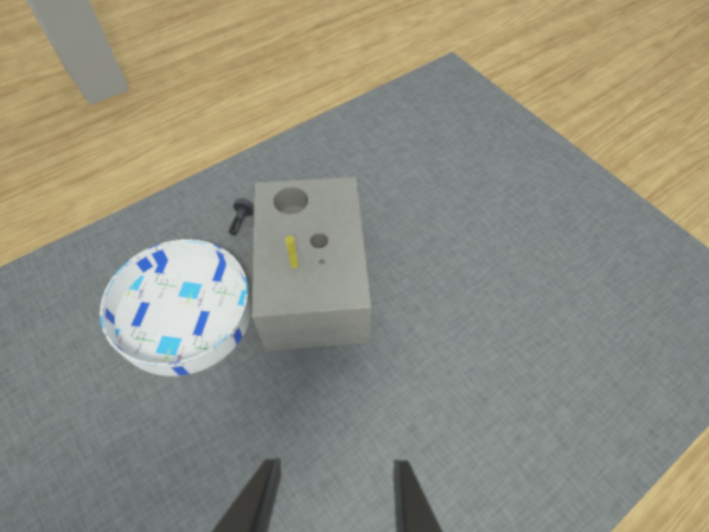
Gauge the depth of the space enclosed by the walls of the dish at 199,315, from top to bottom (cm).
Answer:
Approx. 2.7 centimetres.
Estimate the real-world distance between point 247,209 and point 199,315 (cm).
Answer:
Approx. 13.2 centimetres.
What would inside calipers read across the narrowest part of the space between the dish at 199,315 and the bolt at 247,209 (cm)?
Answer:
Approx. 3.0 centimetres.
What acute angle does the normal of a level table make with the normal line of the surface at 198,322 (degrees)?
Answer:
Approx. 0°.
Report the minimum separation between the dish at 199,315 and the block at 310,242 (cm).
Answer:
Approx. 1.3 centimetres.
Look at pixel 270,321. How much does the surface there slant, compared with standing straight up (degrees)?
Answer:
Approx. 1°.
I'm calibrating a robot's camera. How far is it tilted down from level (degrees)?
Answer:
Approx. 57°.
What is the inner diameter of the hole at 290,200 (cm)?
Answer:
Approx. 3.4 centimetres.
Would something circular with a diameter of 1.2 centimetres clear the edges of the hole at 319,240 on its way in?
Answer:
Yes.
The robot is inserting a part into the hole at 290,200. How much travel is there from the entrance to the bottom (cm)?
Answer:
Approx. 2.9 centimetres.
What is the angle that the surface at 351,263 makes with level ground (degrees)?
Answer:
Approx. 0°.
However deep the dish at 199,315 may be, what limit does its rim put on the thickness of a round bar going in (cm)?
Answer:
Approx. 13.3 centimetres.
